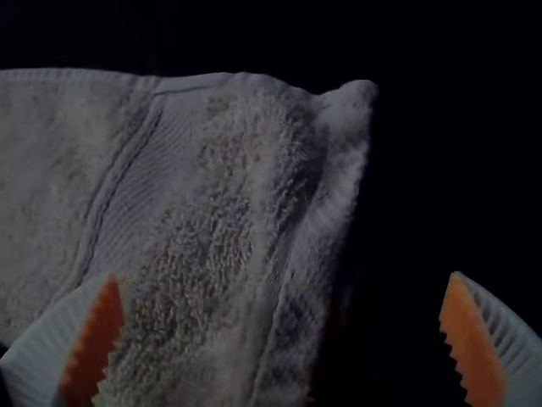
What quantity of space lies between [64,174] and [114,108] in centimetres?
3.8

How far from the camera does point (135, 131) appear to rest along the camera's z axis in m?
0.188

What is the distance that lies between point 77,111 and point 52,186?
3.9cm

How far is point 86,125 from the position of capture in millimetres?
198

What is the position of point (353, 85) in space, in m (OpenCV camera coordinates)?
(0.028, -0.047, 0.163)

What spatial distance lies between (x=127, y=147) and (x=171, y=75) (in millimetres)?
38

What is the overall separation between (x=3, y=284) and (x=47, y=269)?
3.1 centimetres

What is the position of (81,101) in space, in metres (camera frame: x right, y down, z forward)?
(-0.096, -0.055, 0.204)

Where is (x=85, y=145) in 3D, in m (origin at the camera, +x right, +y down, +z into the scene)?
(-0.087, -0.031, 0.194)

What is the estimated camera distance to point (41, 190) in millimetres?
195

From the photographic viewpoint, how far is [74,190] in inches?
7.40

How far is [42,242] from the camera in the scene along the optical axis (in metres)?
0.185

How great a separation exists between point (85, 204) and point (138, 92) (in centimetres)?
5.5

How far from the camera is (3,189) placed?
0.204m

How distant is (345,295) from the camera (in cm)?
14.7

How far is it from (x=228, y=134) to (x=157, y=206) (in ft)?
0.125

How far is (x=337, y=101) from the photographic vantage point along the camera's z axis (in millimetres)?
164

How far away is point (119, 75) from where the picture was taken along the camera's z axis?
20.3 cm
